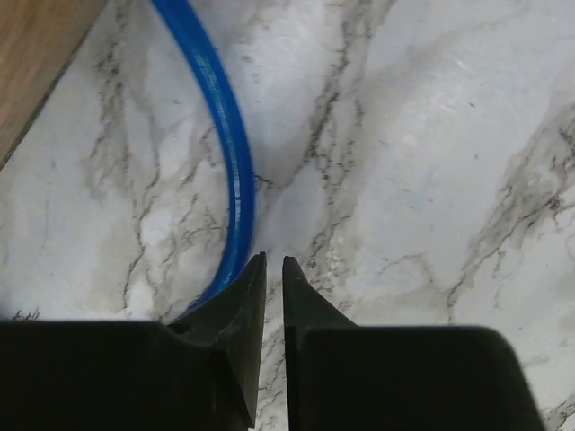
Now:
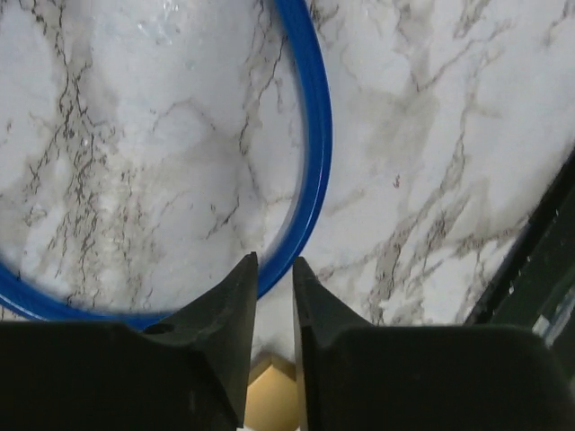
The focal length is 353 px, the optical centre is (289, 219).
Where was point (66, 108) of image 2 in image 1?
[318, 244]
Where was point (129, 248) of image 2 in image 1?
hidden
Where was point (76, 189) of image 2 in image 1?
hidden
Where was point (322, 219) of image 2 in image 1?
hidden
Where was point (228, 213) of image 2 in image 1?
hidden
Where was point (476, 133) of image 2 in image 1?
out of view
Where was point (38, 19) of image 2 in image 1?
[325, 177]
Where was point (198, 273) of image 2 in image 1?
hidden
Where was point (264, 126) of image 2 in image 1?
[475, 286]
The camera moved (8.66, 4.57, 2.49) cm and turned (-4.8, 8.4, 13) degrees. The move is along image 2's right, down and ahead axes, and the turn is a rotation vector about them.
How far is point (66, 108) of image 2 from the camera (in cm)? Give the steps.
Match in image 1: (318, 244)
Lens distortion: small
Without the rotation = (318, 244) rotated by (4.8, -8.4, -13) degrees = (268, 213)
Shift in x = 268 − 66 = 202 px
Pixels from centre = 268 − 289 = -21 px
Depth = (focal length × move right − pixels from centre × move ahead) / shift = (353 × 8.66 − (-21) × 2.49) / 202 = (3056.98 − (-52.29)) / 202 = 3109.27 / 202 = 15.4 cm
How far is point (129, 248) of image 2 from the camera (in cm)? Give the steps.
Match in image 1: hidden, so can't triangulate
Estimated depth ≈ 18.0 cm
